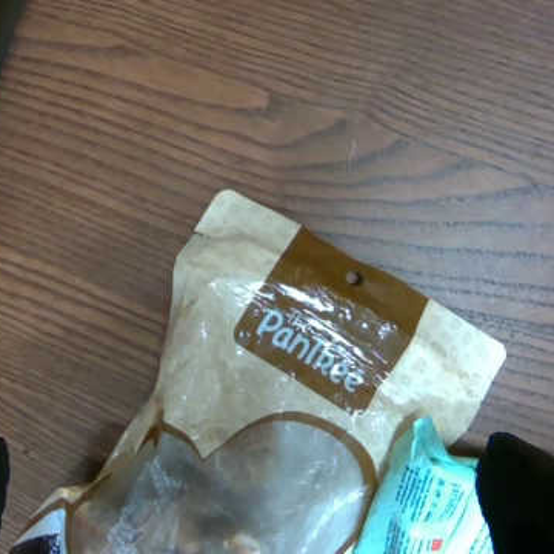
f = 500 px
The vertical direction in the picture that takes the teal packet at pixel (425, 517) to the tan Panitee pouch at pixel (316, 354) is up.
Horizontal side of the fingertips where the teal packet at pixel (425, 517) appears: right
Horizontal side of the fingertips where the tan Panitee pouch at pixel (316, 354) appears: right
